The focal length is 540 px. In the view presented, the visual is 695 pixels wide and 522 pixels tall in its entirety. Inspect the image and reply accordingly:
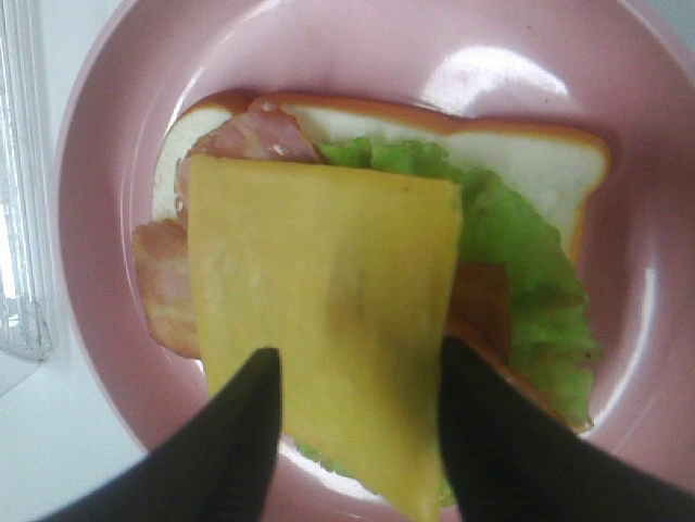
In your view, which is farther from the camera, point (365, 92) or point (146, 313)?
point (146, 313)

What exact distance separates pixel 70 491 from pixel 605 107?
29.7 cm

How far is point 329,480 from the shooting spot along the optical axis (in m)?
0.203

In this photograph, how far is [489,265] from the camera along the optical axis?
5.36 inches

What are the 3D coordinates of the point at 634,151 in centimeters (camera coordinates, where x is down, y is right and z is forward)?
(-2.2, 7.2, 13.7)

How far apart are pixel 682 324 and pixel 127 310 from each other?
0.179 meters

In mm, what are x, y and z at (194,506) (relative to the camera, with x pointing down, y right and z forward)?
(31, -18, 64)

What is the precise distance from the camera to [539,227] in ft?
0.439

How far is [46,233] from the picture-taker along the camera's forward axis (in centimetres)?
23.3

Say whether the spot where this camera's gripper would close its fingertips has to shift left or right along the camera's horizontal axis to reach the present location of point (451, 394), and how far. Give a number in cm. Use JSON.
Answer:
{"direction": "right", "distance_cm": 2.0}

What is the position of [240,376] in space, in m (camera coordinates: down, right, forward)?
(0.025, -0.020, 0.101)

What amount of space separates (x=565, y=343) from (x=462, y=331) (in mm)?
25

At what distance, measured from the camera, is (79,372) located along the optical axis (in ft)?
0.822

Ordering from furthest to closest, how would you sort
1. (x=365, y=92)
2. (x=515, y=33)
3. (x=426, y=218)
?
(x=365, y=92)
(x=515, y=33)
(x=426, y=218)

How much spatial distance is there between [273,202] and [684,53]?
0.098m

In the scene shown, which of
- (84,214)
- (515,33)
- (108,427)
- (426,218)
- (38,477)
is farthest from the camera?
(38,477)

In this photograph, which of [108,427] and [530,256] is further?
[108,427]

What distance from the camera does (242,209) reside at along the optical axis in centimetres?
15.0

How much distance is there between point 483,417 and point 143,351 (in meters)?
0.157

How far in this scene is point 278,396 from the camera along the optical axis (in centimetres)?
11.7

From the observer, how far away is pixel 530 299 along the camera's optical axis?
0.137m

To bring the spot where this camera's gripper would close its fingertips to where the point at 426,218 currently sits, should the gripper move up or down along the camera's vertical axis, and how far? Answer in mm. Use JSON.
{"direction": "up", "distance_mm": 36}

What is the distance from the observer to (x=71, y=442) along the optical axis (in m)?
0.267

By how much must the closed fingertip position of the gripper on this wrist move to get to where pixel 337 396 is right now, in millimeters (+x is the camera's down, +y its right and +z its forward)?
(7, -3, 15)

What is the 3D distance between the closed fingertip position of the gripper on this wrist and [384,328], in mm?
15

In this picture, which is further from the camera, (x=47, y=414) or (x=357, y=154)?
(x=47, y=414)

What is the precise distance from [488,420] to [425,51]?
105 mm
